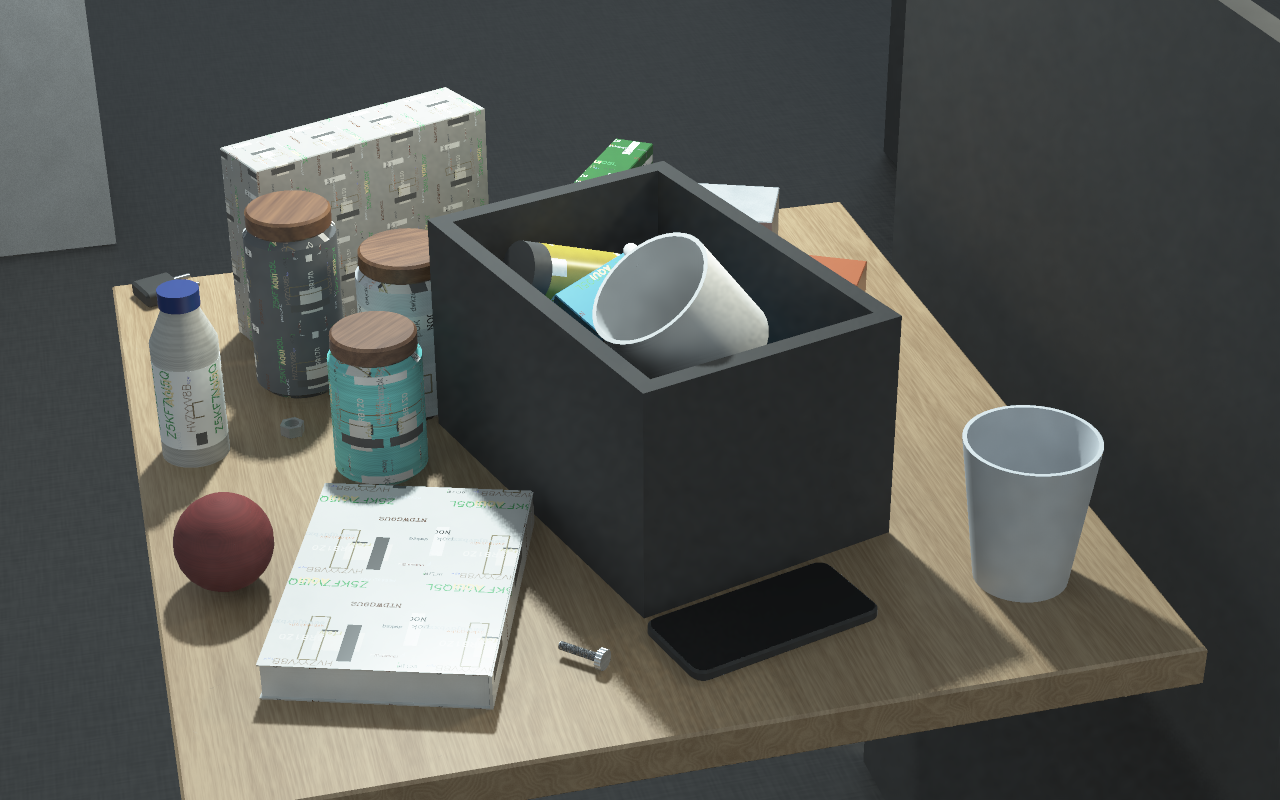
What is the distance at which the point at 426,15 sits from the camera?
4.42 metres

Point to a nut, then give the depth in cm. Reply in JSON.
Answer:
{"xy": [292, 427], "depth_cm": 168.4}

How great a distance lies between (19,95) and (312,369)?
1822 mm

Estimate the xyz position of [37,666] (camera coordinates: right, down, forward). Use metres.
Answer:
(-0.684, 0.303, 2.557)

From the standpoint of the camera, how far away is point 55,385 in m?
3.13

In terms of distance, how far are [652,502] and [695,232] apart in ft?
0.98

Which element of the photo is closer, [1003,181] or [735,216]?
[735,216]

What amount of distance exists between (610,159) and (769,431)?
50.0 centimetres

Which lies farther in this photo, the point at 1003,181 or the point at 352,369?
the point at 1003,181

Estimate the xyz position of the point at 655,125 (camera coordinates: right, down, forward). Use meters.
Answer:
(0.027, -0.479, 3.928)

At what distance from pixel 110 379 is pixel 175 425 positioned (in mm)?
1560

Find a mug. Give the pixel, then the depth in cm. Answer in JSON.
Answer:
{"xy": [661, 296], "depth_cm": 153.2}

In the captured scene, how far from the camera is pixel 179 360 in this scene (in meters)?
1.61

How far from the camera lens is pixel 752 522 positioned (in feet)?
4.91

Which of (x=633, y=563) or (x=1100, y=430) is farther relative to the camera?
(x=1100, y=430)

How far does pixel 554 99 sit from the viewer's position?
4.03 metres

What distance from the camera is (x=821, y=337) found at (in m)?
1.46

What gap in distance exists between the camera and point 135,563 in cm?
273.9

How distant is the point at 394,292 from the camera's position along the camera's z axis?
1648 mm
